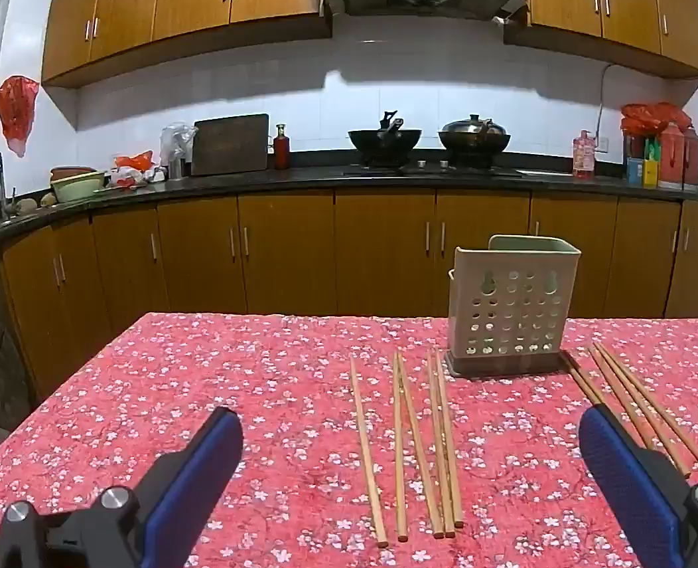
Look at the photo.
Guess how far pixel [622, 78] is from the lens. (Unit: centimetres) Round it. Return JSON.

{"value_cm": 173}

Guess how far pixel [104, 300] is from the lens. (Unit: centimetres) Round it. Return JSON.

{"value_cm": 171}

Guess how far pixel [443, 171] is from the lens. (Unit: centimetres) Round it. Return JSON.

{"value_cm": 158}

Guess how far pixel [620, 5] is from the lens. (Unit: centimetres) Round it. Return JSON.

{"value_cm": 130}

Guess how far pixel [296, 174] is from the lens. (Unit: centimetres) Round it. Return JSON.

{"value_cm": 170}

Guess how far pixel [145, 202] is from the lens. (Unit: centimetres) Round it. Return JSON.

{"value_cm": 156}

